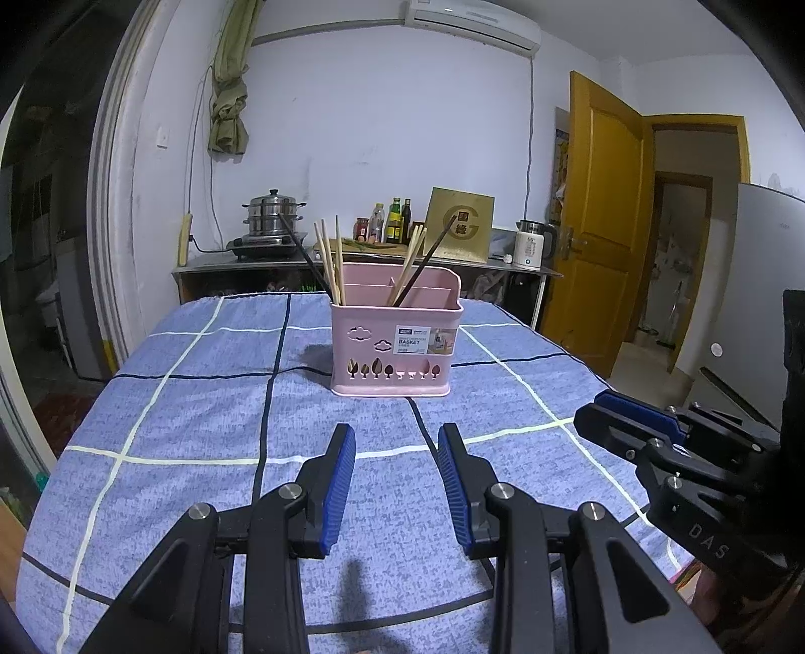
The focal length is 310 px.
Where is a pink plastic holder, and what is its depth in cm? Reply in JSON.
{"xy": [387, 350], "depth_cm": 34.5}
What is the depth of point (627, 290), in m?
1.625
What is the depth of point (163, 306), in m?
1.027
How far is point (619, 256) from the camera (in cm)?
149.5
